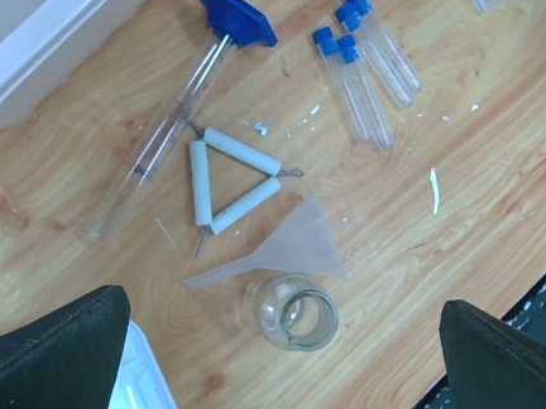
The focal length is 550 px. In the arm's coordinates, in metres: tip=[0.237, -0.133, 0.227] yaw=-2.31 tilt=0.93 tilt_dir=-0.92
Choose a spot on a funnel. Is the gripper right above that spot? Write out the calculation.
Funnel: at (295, 249)
Going straight down, the gripper lands at: (210, 275)
Offset right in the picture ≈ 0.051 m
Offset up in the picture ≈ 0.018 m
Picture right, in the arm's axes = (cos(yaw), sin(yaw)) = (cos(-2.31), sin(-2.31)) = (-0.674, -0.739)
Picture up, in the arm's axes = (-sin(yaw), cos(yaw)) = (0.739, -0.674)
Move = offset right · picture right + offset up · picture up = 0.051 · (-0.674, -0.739) + 0.018 · (0.739, -0.674) = (-0.021, -0.050) m
Goal = tip + move = (0.237, -0.133) + (-0.021, -0.050) = (0.216, -0.183) m
Length of the move = √((-0.021)² + (-0.050)²) = 0.054 m
Lined up (within 0.02 m)? 0.054 ≥ 0.02, so no
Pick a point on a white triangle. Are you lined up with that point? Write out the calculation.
White triangle: at (244, 152)
Going straight down, the gripper lands at: (210, 275)
Offset right in the picture ≈ 0.019 m
Offset up in the picture ≈ 0.081 m
Picture right, in the arm's axes = (cos(yaw), sin(yaw)) = (cos(-2.31), sin(-2.31)) = (-0.674, -0.739)
Picture up, in the arm's axes = (-sin(yaw), cos(yaw)) = (0.739, -0.674)
Move = offset right · picture right + offset up · picture up = 0.019 · (-0.674, -0.739) + 0.081 · (0.739, -0.674) = (0.047, -0.069) m
Goal = tip + move = (0.237, -0.133) + (0.047, -0.069) = (0.284, -0.202) m
Length of the move = √(0.047² + (-0.069)²) = 0.083 m
Lined up (within 0.02 m)? 0.083 ≥ 0.02, so no
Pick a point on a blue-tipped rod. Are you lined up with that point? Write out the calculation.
Blue-tipped rod: at (168, 129)
Going straight down, the gripper lands at: (210, 275)
Offset right in the picture ≈ -0.029 m
Offset up in the picture ≈ 0.094 m
Picture right, in the arm's axes = (cos(yaw), sin(yaw)) = (cos(-2.31), sin(-2.31)) = (-0.674, -0.739)
Picture up, in the arm's axes = (-sin(yaw), cos(yaw)) = (0.739, -0.674)
Move = offset right · picture right + offset up · picture up = -0.029 · (-0.674, -0.739) + 0.094 · (0.739, -0.674) = (0.089, -0.042) m
Goal = tip + move = (0.237, -0.133) + (0.089, -0.042) = (0.326, -0.175) m
Length of the move = √(0.089² + (-0.042)²) = 0.098 m
Lined up (within 0.02 m)? 0.098 ≥ 0.02, so no
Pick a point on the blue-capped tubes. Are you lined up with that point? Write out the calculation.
Blue-capped tubes: at (358, 92)
Going straight down, the gripper lands at: (210, 275)
Offset right in the picture ≈ 0.100 m
Offset up in the picture ≈ 0.129 m
Picture right, in the arm's axes = (cos(yaw), sin(yaw)) = (cos(-2.31), sin(-2.31)) = (-0.674, -0.739)
Picture up, in the arm's axes = (-sin(yaw), cos(yaw)) = (0.739, -0.674)
Move = offset right · picture right + offset up · picture up = 0.100 · (-0.674, -0.739) + 0.129 · (0.739, -0.674) = (0.028, -0.161) m
Goal = tip + move = (0.237, -0.133) + (0.028, -0.161) = (0.265, -0.294) m
Length of the move = √(0.028² + (-0.161)²) = 0.163 m
Lined up (within 0.02 m)? 0.163 ≥ 0.02, so no
